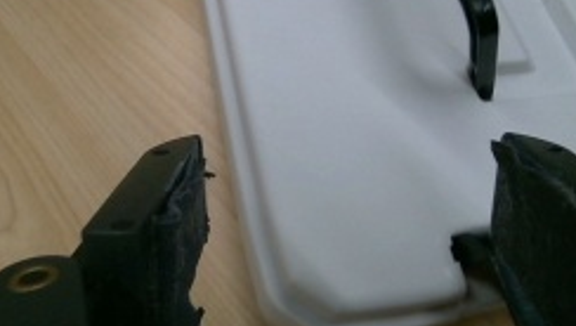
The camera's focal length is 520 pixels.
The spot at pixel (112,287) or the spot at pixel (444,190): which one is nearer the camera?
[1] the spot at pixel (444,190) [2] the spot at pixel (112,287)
2
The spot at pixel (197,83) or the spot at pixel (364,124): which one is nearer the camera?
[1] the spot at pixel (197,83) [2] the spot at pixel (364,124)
2
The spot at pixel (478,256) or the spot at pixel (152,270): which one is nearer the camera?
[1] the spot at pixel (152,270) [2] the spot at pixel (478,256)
1
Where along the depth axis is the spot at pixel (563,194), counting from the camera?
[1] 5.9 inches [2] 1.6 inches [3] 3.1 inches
3
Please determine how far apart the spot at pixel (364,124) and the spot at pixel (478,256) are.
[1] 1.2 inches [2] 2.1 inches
2
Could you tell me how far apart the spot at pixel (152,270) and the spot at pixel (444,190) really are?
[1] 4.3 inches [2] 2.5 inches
1
